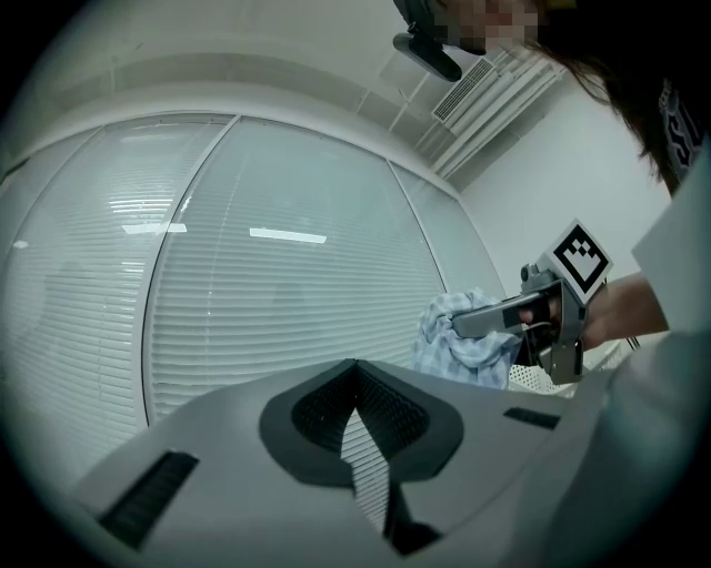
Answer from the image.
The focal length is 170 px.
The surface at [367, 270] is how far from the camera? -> 59 centimetres
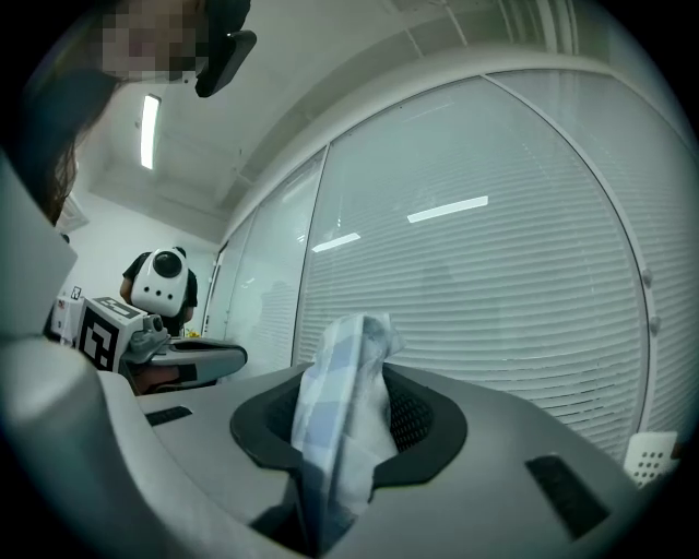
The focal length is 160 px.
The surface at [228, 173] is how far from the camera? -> 207 centimetres
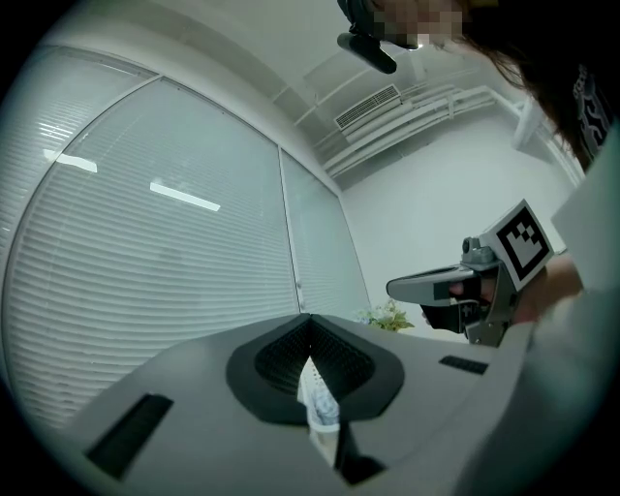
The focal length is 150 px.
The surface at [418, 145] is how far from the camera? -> 167 centimetres
